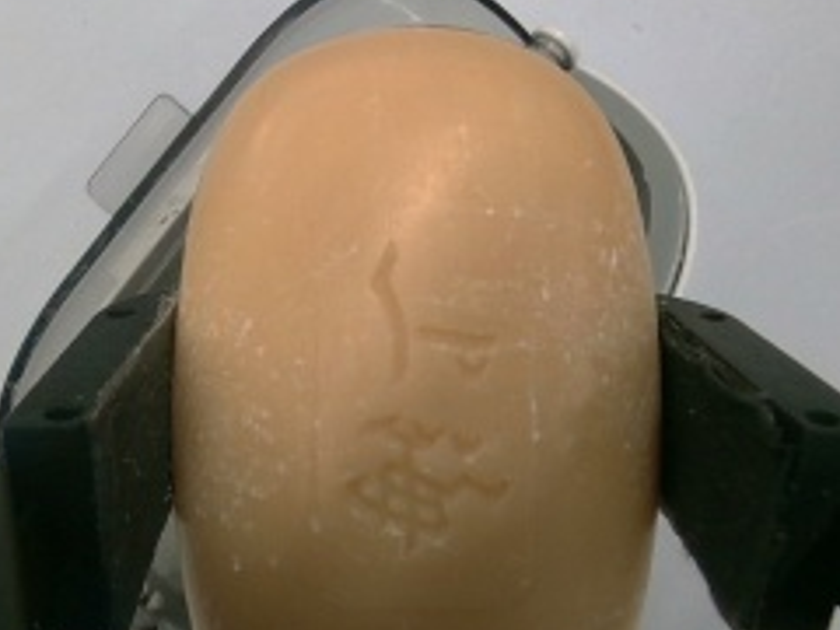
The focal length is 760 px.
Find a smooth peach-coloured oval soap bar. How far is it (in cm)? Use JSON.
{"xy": [418, 348], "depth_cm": 7.9}
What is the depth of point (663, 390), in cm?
9.7
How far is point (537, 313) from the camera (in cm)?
8.3
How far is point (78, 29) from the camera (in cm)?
18.8
